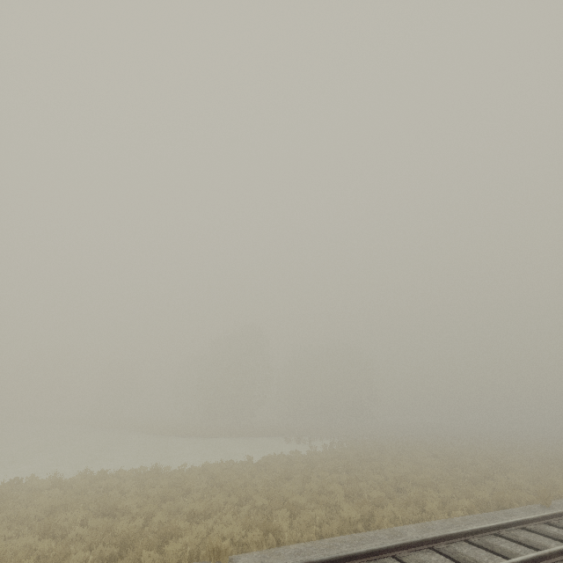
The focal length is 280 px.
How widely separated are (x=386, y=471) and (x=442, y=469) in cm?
493

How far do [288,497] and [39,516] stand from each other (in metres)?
8.69

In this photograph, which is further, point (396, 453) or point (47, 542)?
point (396, 453)

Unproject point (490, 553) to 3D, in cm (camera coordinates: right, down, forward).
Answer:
(509, 663, 686)

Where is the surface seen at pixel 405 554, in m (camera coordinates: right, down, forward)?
(2.92, 6.40, 6.59)

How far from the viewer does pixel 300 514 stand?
9.94 m

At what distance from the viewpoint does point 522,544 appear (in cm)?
730

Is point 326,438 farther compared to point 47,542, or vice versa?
point 326,438

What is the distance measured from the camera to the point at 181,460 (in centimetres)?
2348

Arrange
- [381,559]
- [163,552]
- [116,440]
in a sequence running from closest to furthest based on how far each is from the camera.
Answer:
[381,559] < [163,552] < [116,440]

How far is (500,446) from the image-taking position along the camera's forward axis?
28.6 meters

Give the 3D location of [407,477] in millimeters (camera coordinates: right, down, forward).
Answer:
(6811, 10560, 15188)

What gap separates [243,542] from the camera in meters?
8.07

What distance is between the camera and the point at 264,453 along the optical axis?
27406 mm

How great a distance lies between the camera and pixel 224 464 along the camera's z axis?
691 inches

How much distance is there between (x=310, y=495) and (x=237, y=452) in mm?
19067

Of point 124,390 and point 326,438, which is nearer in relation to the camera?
point 326,438

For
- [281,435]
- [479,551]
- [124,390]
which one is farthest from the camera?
[124,390]

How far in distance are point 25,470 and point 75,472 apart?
4082 mm
